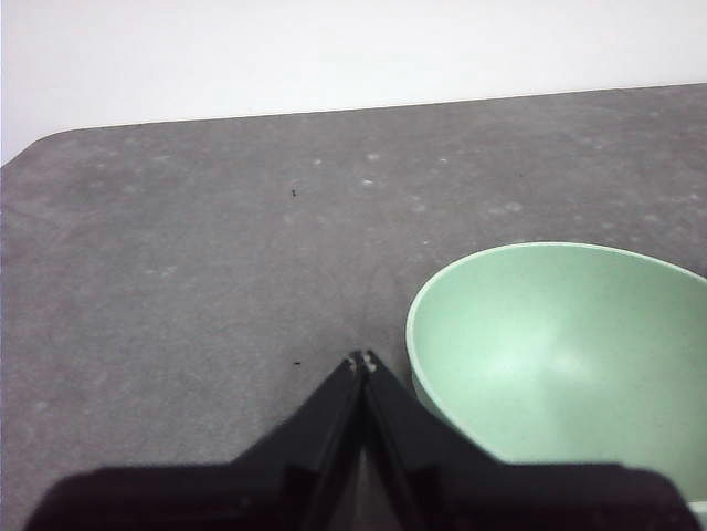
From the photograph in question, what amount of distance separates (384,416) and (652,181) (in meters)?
0.53

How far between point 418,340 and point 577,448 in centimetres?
10.3

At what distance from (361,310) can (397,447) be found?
277mm

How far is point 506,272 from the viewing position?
27.5 cm

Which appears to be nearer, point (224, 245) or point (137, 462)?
point (137, 462)

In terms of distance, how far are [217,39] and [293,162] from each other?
0.24 m

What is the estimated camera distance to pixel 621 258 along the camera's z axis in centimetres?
26.1

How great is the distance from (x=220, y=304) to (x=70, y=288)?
127mm

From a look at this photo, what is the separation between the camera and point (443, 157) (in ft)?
1.97

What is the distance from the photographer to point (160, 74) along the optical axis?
71.9 centimetres

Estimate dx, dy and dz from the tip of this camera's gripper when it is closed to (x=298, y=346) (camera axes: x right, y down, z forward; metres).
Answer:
(-0.042, 0.026, 0.198)

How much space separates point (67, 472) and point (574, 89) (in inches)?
32.73

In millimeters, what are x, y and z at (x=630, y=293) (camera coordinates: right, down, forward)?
(139, 14, 261)

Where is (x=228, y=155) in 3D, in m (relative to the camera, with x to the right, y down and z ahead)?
(-0.169, -0.140, 0.634)

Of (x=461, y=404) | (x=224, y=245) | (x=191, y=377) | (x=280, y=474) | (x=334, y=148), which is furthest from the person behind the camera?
(x=334, y=148)

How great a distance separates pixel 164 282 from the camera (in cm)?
39.9

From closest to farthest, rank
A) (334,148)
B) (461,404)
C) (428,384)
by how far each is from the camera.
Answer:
(428,384), (461,404), (334,148)

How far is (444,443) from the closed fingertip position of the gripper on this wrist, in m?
0.05

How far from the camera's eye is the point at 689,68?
2.649 feet

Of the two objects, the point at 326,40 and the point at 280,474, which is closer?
the point at 280,474

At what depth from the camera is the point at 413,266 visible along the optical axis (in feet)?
1.33

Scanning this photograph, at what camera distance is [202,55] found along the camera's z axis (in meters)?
0.71

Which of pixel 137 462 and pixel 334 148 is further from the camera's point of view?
pixel 334 148

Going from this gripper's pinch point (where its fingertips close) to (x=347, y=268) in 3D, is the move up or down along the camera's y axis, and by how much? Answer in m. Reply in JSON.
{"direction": "up", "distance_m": 0.025}

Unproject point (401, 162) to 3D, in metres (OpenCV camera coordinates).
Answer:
(0.047, -0.124, 0.596)

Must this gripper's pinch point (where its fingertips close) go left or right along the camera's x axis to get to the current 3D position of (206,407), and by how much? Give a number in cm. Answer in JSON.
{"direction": "left", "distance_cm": 9.0}

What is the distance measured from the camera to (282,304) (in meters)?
0.37
